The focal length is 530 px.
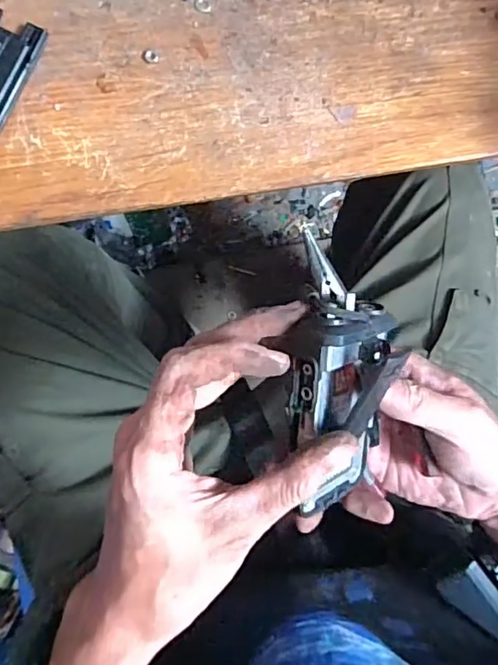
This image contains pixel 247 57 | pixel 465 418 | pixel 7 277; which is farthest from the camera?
pixel 7 277

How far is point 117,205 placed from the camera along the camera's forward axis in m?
0.326

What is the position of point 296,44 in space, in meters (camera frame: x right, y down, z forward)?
(0.030, -0.182, 0.313)

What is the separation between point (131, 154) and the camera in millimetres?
320

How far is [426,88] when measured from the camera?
1.043ft

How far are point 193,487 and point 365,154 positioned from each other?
0.217 metres

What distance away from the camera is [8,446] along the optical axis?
18.79 inches

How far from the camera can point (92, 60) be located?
0.313 metres

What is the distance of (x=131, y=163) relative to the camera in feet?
1.052

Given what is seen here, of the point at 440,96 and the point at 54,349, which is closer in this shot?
the point at 440,96

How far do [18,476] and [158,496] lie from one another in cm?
29.6

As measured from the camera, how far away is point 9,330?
18.36 inches

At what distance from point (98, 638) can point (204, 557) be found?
63 mm

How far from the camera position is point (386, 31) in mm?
313

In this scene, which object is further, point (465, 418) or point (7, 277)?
point (7, 277)

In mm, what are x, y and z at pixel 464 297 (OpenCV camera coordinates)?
(197, -34, 483)

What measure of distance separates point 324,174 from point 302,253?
0.712 metres

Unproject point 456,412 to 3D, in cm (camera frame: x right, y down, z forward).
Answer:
(10.6, 3.9, 28.0)

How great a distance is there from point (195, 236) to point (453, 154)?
75.7 cm

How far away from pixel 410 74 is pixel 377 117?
0.035 m

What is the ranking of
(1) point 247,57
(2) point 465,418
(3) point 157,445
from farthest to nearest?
(1) point 247,57
(2) point 465,418
(3) point 157,445

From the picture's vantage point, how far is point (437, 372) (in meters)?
0.310

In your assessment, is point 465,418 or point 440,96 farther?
point 440,96
